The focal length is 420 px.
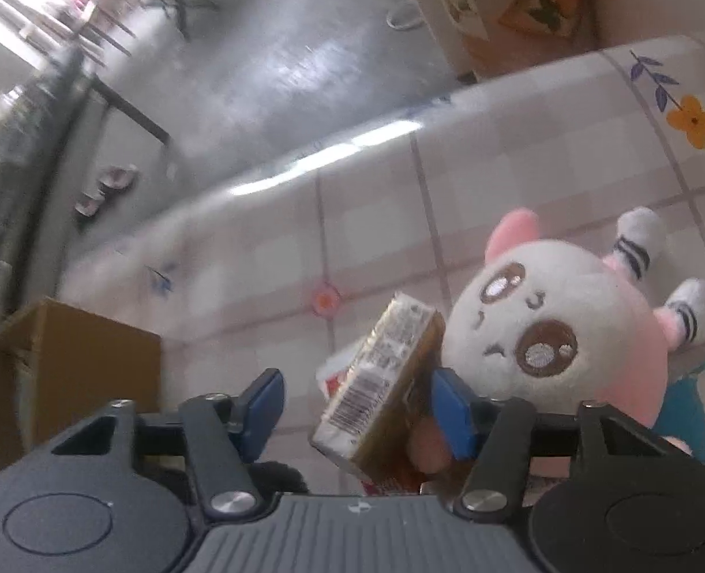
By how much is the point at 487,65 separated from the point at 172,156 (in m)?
1.069

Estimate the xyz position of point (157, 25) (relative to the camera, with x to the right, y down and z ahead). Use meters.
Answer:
(-1.178, -1.548, 2.048)

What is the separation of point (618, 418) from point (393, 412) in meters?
0.090

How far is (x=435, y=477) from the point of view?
16.3 cm

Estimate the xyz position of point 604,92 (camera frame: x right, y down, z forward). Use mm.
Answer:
(147, -113, 203)

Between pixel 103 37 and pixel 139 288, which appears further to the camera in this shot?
pixel 103 37

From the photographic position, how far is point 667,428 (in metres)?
0.131

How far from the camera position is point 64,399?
25.1 centimetres

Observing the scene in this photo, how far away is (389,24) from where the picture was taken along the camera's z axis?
964 mm

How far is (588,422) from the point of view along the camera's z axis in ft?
0.252

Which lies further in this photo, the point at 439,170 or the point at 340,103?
the point at 340,103

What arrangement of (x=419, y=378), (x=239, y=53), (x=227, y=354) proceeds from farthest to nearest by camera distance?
(x=239, y=53), (x=227, y=354), (x=419, y=378)

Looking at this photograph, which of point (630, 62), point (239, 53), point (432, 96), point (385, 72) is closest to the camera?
point (630, 62)

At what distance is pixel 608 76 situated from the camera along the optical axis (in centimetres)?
20.4

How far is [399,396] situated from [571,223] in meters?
0.125

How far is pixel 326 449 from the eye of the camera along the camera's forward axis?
0.491 feet

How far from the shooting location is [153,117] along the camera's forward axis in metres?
1.490

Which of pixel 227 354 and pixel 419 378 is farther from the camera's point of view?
pixel 227 354

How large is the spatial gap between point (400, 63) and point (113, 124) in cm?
151.0

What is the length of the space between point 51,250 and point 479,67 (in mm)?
1024

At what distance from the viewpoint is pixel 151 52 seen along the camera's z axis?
1.876m

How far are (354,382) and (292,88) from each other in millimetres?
1088

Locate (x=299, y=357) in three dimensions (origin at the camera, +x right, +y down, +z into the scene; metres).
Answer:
(-0.032, 0.043, 0.257)
